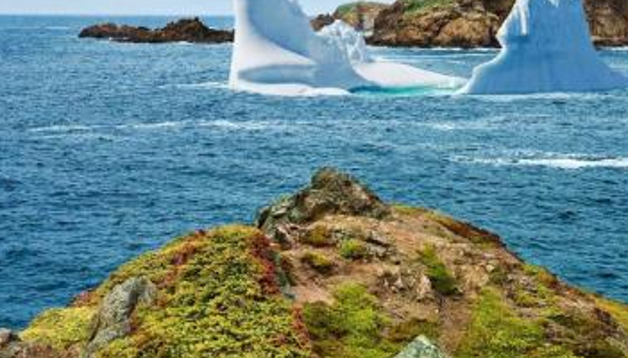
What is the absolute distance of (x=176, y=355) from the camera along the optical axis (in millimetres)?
16031

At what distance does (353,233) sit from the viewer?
21.6 metres

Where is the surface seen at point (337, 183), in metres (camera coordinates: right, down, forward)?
(0.66, 0.12, 24.49)

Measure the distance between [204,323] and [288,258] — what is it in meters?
3.83

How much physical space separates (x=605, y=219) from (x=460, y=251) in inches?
892

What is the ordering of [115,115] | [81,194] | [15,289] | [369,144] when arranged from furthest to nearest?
[115,115] > [369,144] > [81,194] > [15,289]

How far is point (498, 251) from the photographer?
2321cm

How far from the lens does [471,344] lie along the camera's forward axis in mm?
17907

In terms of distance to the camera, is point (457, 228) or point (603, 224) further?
point (603, 224)

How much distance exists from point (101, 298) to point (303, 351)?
693 cm

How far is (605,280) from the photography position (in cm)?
3310

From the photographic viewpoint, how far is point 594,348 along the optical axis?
696 inches

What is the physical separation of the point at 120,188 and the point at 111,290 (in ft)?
109

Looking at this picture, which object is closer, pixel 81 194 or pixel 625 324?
pixel 625 324

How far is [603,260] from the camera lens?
116ft

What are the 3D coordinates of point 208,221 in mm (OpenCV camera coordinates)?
(-4993, 1984, 43407)

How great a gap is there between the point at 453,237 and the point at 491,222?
713 inches

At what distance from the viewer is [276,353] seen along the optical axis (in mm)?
16034

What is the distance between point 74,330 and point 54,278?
58.1ft

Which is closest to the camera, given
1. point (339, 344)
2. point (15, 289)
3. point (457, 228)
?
point (339, 344)

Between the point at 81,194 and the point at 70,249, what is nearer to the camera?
the point at 70,249

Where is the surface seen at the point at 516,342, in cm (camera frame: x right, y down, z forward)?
(407, 330, 1766)

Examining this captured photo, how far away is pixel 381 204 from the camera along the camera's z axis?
2443cm
